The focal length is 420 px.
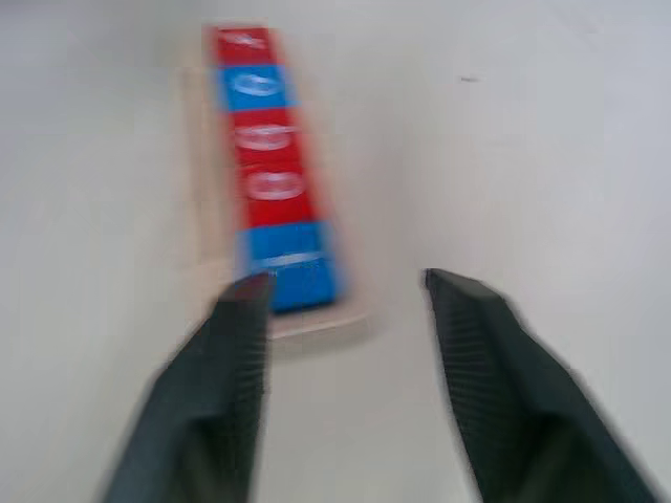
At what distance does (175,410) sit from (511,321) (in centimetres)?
5.6

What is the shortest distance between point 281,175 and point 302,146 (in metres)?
0.02

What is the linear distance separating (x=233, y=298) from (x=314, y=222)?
0.231ft

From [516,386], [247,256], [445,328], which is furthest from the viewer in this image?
[247,256]

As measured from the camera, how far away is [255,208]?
146 millimetres

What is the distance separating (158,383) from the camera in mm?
64

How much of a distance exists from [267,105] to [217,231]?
0.06 meters

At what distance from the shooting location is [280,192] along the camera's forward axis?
15.1cm

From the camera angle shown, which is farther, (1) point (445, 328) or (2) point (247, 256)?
(2) point (247, 256)

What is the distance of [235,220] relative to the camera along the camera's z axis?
0.15 m

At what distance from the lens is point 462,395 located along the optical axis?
7.8cm

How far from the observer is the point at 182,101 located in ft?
0.61

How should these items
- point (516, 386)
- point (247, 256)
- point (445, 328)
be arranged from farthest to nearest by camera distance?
point (247, 256) → point (445, 328) → point (516, 386)

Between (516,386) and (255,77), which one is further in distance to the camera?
(255,77)

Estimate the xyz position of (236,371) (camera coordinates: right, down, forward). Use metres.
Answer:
(-0.015, 0.019, 0.065)

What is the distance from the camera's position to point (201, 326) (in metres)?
0.07

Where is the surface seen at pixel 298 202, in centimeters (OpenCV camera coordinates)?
(-1.1, -1.7, 15.0)

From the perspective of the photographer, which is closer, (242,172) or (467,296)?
(467,296)

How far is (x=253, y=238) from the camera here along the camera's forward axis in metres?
0.14

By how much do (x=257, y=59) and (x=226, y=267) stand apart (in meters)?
0.10

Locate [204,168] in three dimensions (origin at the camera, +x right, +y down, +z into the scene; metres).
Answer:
(-0.051, -0.034, 0.169)

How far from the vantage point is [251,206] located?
147 millimetres

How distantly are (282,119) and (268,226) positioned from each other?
2.18 inches
